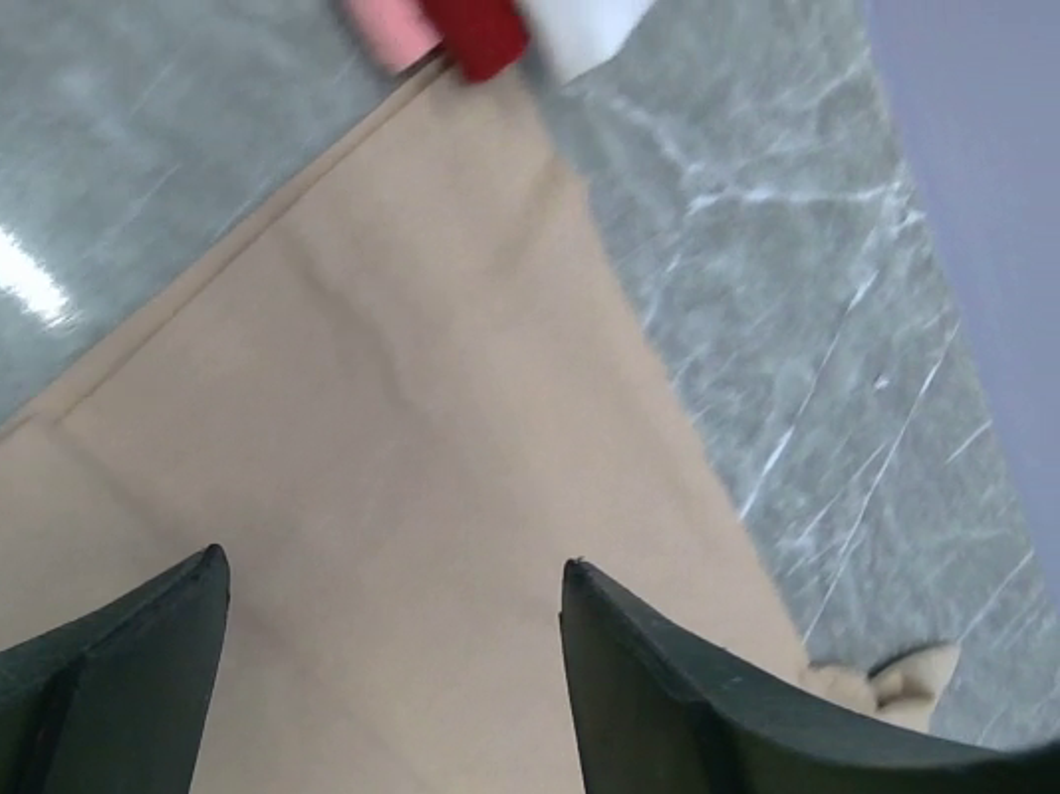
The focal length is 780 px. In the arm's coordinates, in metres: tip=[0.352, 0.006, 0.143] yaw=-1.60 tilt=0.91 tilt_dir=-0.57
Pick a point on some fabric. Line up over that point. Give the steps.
Fabric: at (578, 34)
Where the gripper would land: (189, 486)
Error right in the image ≈ 0.108 m
Error up in the image ≈ 0.146 m
Image right, in the arm's axes = (cos(yaw), sin(yaw)) = (cos(-1.60), sin(-1.60)) = (-0.029, -1.000)
Image up, in the arm's axes = (-sin(yaw), cos(yaw)) = (1.000, -0.029)
Move = error right × image right + error up × image up = 0.108 × (-0.029, -1.000) + 0.146 × (1.000, -0.029) = (0.143, -0.112) m
New position = tip + move = (0.352, 0.006) + (0.143, -0.112) = (0.495, -0.106) m
Distance to move = √(0.143² + (-0.112)²) = 0.182 m
Already lined up (within 0.02 m)? 0.182 ≥ 0.02, so no
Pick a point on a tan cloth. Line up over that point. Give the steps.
Tan cloth: at (411, 405)
Where the gripper would land: (189, 486)
Error right in the image ≈ 0.085 m
Error up in the image ≈ 0.027 m
Image right, in the arm's axes = (cos(yaw), sin(yaw)) = (cos(-1.60), sin(-1.60)) = (-0.029, -1.000)
Image up, in the arm's axes = (-sin(yaw), cos(yaw)) = (1.000, -0.029)
Move = error right × image right + error up × image up = 0.085 × (-0.029, -1.000) + 0.027 × (1.000, -0.029) = (0.025, -0.086) m
New position = tip + move = (0.352, 0.006) + (0.025, -0.086) = (0.377, -0.080) m
Distance to move = √(0.025² + (-0.086)²) = 0.090 m
Already lined up (within 0.02 m)? 0.090 ≥ 0.02, so no
